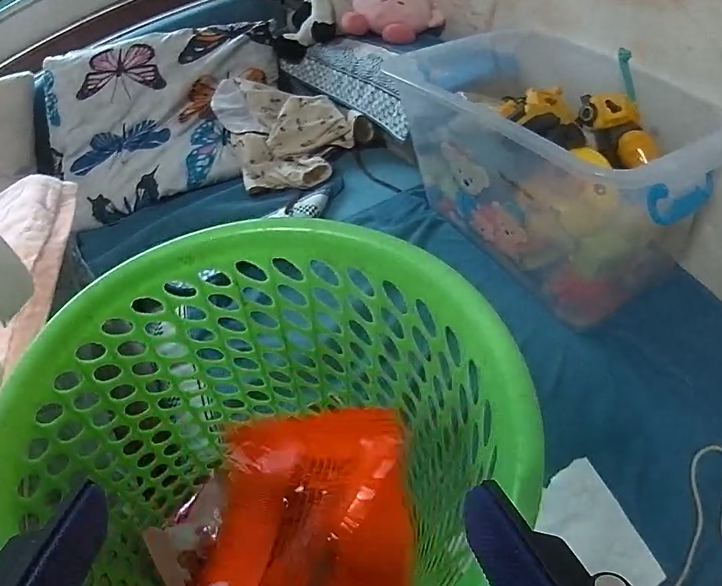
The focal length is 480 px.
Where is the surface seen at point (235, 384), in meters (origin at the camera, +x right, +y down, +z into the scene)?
(-0.092, 0.067, 0.342)

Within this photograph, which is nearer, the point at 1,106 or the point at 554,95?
the point at 554,95

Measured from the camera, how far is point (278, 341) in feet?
1.08

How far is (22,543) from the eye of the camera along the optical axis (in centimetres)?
6.6

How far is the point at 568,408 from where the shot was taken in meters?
0.50

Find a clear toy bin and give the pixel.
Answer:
[579, 178]

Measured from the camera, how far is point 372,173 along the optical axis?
908mm

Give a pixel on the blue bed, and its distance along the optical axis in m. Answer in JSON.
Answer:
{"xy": [673, 381], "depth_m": 0.494}

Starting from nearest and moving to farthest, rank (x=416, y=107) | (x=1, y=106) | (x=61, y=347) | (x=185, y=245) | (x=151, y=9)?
(x=61, y=347)
(x=185, y=245)
(x=416, y=107)
(x=1, y=106)
(x=151, y=9)

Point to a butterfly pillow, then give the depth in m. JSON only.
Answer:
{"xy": [143, 116], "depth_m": 0.988}

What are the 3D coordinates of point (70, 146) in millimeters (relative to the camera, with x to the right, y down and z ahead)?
(-675, -376, 966)

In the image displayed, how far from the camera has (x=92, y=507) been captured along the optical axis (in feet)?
0.28

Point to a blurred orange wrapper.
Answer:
(330, 537)

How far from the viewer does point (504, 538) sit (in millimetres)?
89

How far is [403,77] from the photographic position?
0.62 m

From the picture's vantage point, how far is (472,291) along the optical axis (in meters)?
0.23

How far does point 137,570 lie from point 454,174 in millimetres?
609

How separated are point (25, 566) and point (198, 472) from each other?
300 mm

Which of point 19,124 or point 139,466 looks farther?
point 19,124

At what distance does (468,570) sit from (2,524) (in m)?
0.21

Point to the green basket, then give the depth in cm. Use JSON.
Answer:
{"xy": [439, 319], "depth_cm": 24.8}

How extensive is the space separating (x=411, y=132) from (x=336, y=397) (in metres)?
0.50
